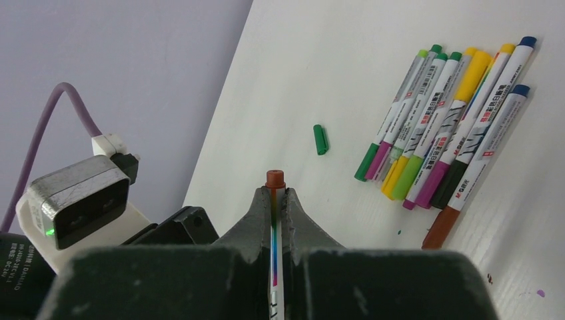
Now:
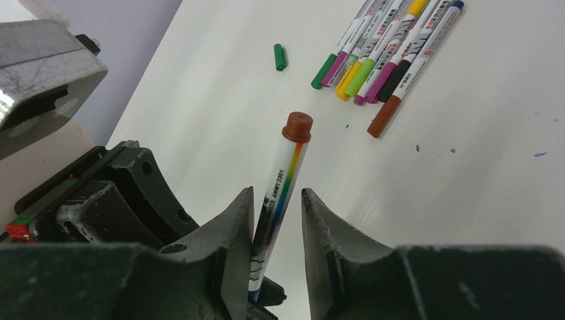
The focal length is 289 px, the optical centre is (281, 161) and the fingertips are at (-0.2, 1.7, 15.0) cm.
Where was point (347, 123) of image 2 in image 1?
[399, 229]
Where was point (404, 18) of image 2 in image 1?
[452, 105]
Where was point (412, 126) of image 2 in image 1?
[479, 246]
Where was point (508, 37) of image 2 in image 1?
out of view
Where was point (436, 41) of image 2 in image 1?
[497, 138]
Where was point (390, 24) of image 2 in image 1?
[435, 112]
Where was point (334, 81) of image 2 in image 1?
[379, 176]
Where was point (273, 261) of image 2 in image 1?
out of view
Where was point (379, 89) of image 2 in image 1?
[431, 194]
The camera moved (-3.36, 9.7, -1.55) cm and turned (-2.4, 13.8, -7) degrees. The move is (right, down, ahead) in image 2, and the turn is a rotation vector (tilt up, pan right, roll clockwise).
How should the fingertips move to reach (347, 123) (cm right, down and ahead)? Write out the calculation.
In image 1: (399, 229)
Lens distortion: small
Corrected for the turn = (399, 229) rotated by (2.4, -13.8, 7) degrees = (316, 221)
Shift in y = 221 − 123 = 98 px
Pixels from centre = 221 − 161 = 60 px
Depth = (focal length × move down − pixels from centre × move ahead) ÷ shift = (289 × 9.7 − 60 × (-1.55)) ÷ 98 = (2803.3 − (-93)) ÷ 98 = 2896.3 ÷ 98 = 29.6 cm
Right of the camera = (x − centre x) × depth ÷ focal length = (347 − 281) × 29.6 ÷ 289 = 6.8 cm
Down from the camera = (y − centre y) × depth ÷ focal length = (123 − 161) × 29.6 ÷ 289 = -3.9 cm
From the fingertips = (right, down, depth) − fingertips = (6.8, -3.9, 29.6) − (-0.2, 1.7, 15.0) = (7.0, -5.6, 14.6) cm
Between the fingers? no
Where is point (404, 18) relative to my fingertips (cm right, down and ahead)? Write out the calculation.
In image 1: (452, 105)
Lens distortion: small
Corrected for the turn = (452, 105) rotated by (2.4, -13.8, 7) degrees = (375, 114)
Shift in y = 114 − 18 = 96 px
Pixels from centre = 114 − 161 = -47 px
Depth = (focal length × move down − pixels from centre × move ahead) ÷ shift = (289 × 9.7 − (-47) × (-1.55)) ÷ 96 = (2803.3 − 72.85) ÷ 96 = 2730.45 ÷ 96 = 28.4 cm
Right of the camera ≈ 12.3 cm
Down from the camera ≈ -14.2 cm
From the fingertips = (right, down, depth) − fingertips = (12.3, -14.2, 28.4) − (-0.2, 1.7, 15.0) = (12.5, -15.9, 13.4) cm
Between the fingers? no
